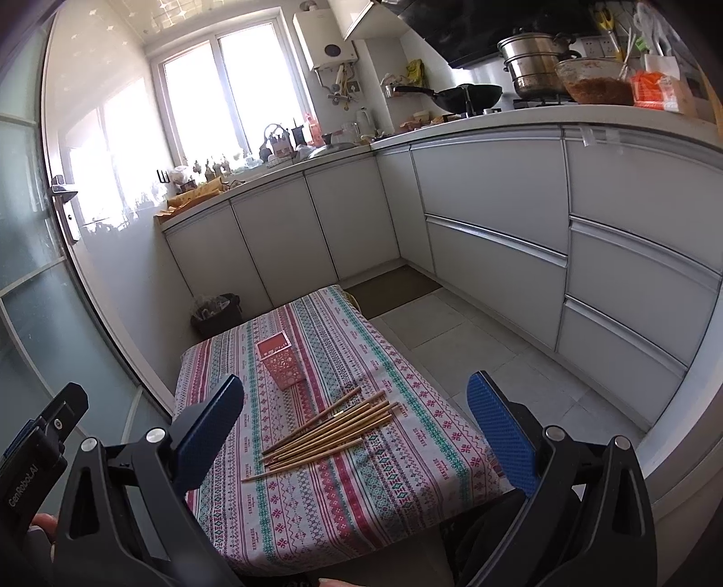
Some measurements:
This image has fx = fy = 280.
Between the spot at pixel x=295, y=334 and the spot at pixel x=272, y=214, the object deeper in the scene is the spot at pixel x=272, y=214.
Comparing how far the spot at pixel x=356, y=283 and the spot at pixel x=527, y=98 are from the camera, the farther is the spot at pixel x=356, y=283.
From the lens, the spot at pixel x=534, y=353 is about 837 millimeters away.
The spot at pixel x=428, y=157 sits 957 millimeters from the camera.
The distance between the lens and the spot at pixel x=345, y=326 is 761 millimeters.
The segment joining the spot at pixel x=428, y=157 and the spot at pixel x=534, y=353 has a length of 833 millimeters.
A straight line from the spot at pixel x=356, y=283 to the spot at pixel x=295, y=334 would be 899 millimeters long.
